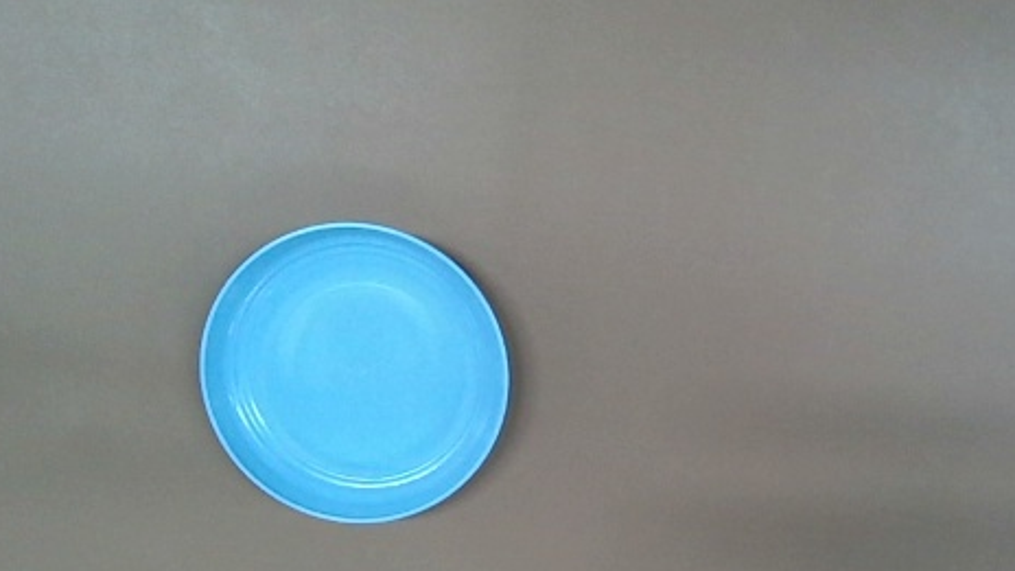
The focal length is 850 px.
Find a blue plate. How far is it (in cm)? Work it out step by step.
Pixel: (353, 348)
Opposite edges: (202, 373), (508, 373)
Apparent size = 508 - 202 = 306 px
Physical size ≈ 20.0 cm
Distance = focal length * physical size / apparent size = 850 * 20.0 / 306 = 55.6 cm
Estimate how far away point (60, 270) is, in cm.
55.5
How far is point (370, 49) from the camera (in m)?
0.539
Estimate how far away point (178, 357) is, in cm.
56.7
